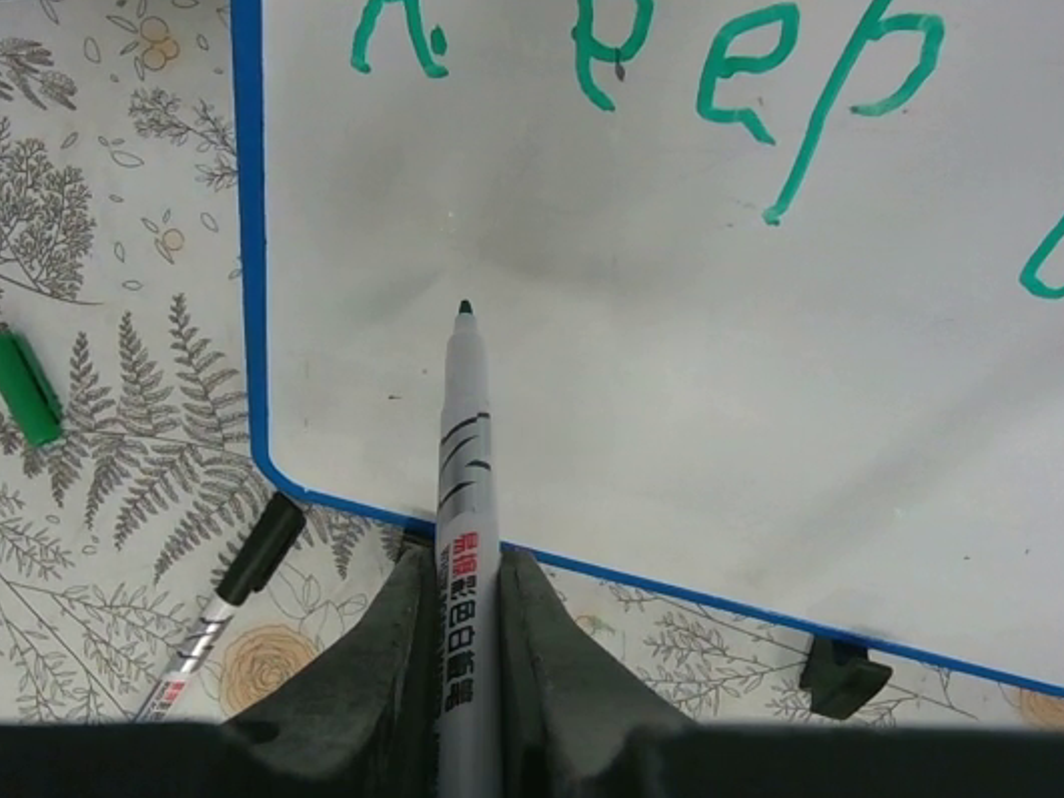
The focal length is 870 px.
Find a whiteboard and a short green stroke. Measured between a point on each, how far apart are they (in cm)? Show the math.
Whiteboard: at (916, 440), depth ≈ 21.3 cm
Short green stroke: at (586, 35), depth ≈ 15.4 cm
Offset across the image ≈ 11.4 cm
Depth offset = 21.3 - 15.4 = 5.9 cm
Total distance = √(offset across the image² + depth offset²) = √(11.4² + 5.9²) = 12.8 cm
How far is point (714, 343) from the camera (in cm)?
20.3
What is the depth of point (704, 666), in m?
0.312
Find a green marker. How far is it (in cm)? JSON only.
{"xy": [1, 345], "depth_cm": 29.4}
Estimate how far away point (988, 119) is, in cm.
15.1
